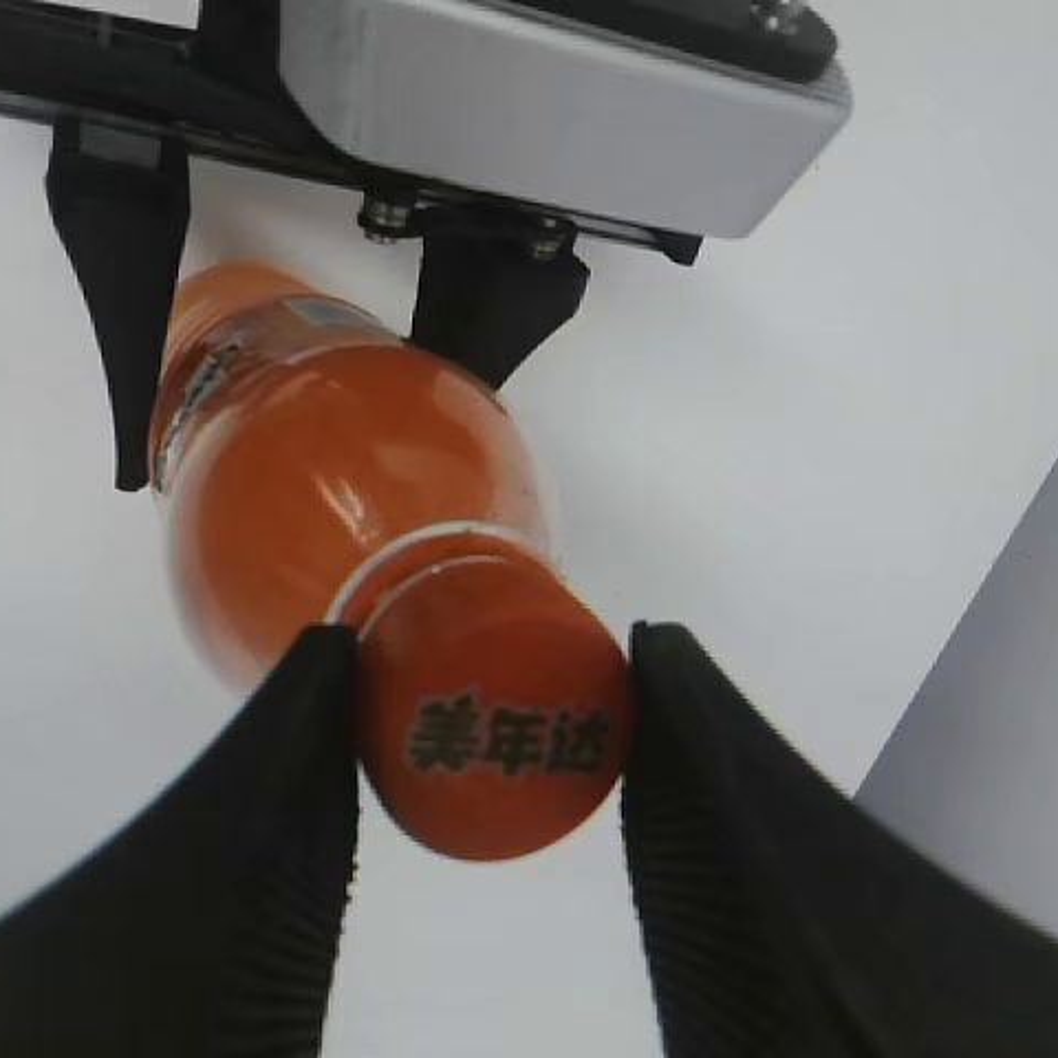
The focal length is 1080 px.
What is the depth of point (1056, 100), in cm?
42.5
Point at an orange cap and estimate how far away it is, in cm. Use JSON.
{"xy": [494, 693], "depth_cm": 10.8}
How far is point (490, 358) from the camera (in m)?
0.238
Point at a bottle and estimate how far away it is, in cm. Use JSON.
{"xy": [349, 483], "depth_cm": 14.7}
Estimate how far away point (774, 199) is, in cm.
15.6
